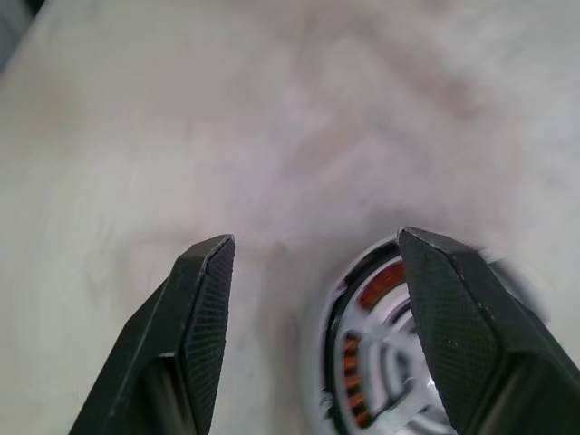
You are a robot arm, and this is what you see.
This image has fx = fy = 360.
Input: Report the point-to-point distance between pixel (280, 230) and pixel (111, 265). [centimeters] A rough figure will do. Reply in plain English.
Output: Best guess: 7 centimetres.
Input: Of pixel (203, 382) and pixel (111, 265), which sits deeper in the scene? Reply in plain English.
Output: I'd go with pixel (111, 265).
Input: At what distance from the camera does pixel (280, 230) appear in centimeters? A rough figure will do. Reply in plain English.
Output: Somewhere near 16 centimetres.
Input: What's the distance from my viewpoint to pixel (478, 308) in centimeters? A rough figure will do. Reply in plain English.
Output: It's roughly 6 centimetres from the lens.
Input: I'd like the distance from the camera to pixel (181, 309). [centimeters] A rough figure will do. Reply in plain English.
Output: It's 7 centimetres away.
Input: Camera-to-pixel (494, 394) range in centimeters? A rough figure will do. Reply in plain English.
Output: It's about 6 centimetres away.
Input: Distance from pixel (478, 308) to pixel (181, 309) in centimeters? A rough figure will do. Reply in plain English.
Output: I'd say 5 centimetres.
